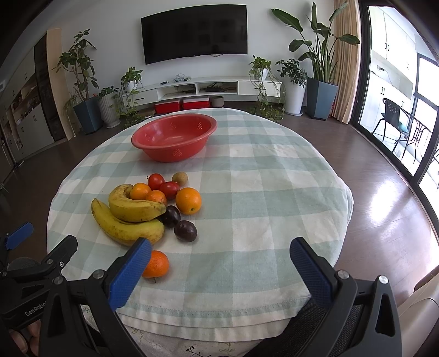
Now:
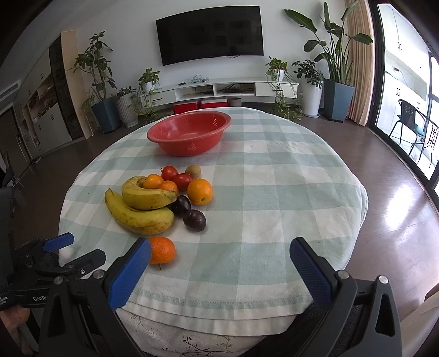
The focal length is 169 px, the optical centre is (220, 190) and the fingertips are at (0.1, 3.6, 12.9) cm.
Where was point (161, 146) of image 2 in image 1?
[146, 152]
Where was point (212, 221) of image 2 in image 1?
[202, 231]
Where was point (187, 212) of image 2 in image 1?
[178, 224]
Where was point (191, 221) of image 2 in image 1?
[182, 233]
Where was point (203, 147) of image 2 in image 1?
[189, 153]
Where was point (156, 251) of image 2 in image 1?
[151, 266]
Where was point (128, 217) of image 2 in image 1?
[118, 230]
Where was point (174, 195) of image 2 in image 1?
[164, 206]
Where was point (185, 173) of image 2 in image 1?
[172, 181]
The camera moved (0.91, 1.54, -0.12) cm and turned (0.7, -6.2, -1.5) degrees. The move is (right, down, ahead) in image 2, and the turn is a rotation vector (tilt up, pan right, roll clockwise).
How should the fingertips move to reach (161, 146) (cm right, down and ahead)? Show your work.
Same point in image 1: (146, 152)
Lens distortion: small
Without the rotation = (146, 152) rotated by (-0.7, 6.2, 1.5) degrees = (168, 154)
Disparity in y = 154 - 146 = 8 px, too small to triangulate
Depth by eye ≈ 32.5 cm
Right of the camera ≈ -12.1 cm
Down from the camera ≈ -9.2 cm
From the fingertips = (right, down, depth) - fingertips = (-12.1, -9.2, 32.5) - (0.1, 3.6, 12.9) = (-12.2, -12.8, 19.6) cm
Is that point where the fingertips would close? no
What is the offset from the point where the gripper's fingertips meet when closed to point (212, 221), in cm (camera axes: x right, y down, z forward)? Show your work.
Same point in image 1: (202, 231)
Lens distortion: small
Without the rotation = (202, 231) rotated by (-0.7, 6.2, 1.5) degrees = (219, 233)
Disparity in y = 233 - 221 = 12 px
Pixels from centre = 233 - 190 = 43 px
Depth = (focal length · move down - pixels from centre · move ahead) / disparity = (169 · 1.54 - 43 · (-0.12)) / 12 = (260.26 - (-5.16)) / 12 = 265.42 / 12 = 22.1 cm
Right of the camera = (x - centre x) · depth / focal length = (212 - 220) · 22.1 / 169 = -1.0 cm
Down from the camera = (y - centre y) · depth / focal length = (221 - 190) · 22.1 / 169 = 4.1 cm
From the fingertips = (right, down, depth) - fingertips = (-1.0, 4.1, 22.1) - (0.1, 3.6, 12.9) = (-1.1, 0.5, 9.2) cm
Is that point where the fingertips would close? no
